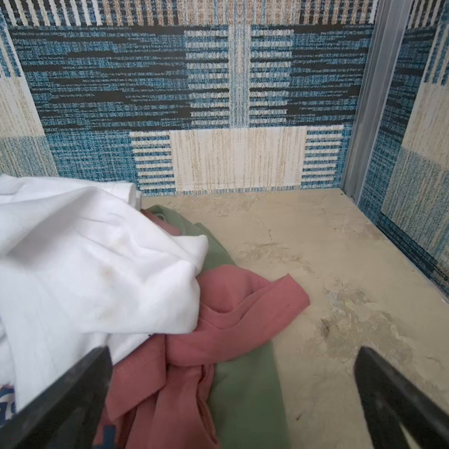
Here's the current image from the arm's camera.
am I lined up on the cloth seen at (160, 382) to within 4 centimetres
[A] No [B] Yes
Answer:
[A] No
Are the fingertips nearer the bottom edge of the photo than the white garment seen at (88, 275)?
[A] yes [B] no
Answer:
[A] yes
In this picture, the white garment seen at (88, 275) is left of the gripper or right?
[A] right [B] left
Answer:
[B] left
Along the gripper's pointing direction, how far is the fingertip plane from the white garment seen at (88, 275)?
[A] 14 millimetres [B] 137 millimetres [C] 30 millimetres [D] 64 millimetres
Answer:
[D] 64 millimetres
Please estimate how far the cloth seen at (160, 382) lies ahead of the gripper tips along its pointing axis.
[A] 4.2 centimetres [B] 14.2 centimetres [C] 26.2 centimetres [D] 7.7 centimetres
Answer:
[A] 4.2 centimetres
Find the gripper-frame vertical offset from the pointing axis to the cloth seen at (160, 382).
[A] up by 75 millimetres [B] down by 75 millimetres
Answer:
[B] down by 75 millimetres
